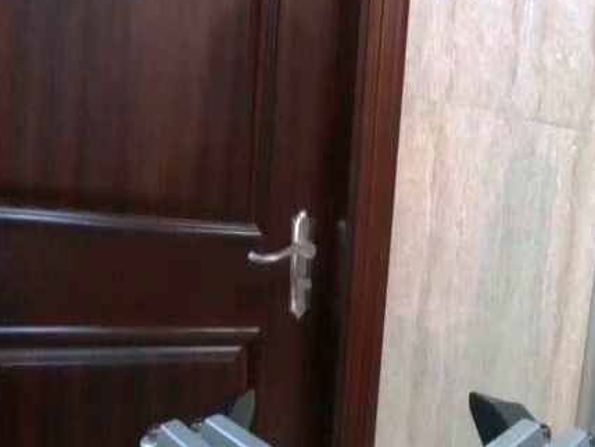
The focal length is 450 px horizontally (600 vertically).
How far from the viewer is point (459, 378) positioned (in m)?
0.804

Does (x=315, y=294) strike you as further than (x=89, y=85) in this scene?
Yes

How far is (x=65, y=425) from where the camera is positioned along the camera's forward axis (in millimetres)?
735

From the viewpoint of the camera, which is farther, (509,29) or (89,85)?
(509,29)

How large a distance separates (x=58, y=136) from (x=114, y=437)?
0.366 m

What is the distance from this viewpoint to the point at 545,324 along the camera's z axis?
84.1 cm

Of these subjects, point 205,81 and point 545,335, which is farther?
point 545,335

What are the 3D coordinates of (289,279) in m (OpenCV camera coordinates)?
(-0.012, 0.074, 0.804)

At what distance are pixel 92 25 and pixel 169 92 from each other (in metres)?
0.127

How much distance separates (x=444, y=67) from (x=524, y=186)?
0.768 ft

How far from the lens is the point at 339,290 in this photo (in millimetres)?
762

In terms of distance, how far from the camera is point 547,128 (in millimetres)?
818

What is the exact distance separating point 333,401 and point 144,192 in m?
0.403

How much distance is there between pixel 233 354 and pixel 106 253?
237 millimetres

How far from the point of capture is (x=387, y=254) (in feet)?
2.402

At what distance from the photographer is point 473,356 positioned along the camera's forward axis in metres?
0.807

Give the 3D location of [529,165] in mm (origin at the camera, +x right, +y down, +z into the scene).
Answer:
(435, -82, 813)

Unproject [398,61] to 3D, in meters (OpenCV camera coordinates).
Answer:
(0.165, -0.195, 0.723)

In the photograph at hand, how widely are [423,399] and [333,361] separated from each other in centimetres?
17.6

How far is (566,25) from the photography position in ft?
2.678

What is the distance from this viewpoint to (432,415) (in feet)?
2.606
